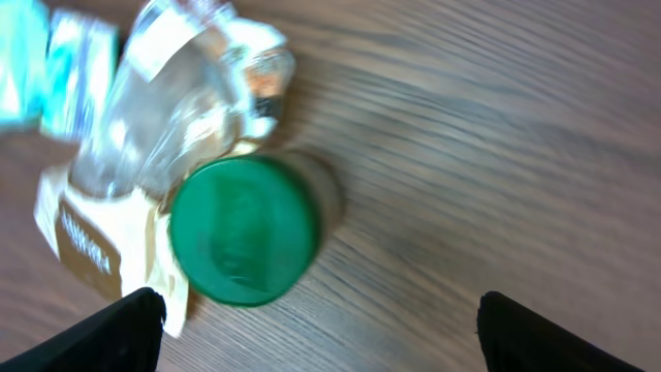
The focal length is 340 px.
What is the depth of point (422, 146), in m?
0.204
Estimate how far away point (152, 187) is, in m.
0.200
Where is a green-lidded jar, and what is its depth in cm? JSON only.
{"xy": [258, 202], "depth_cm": 13.8}
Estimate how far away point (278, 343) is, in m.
0.236
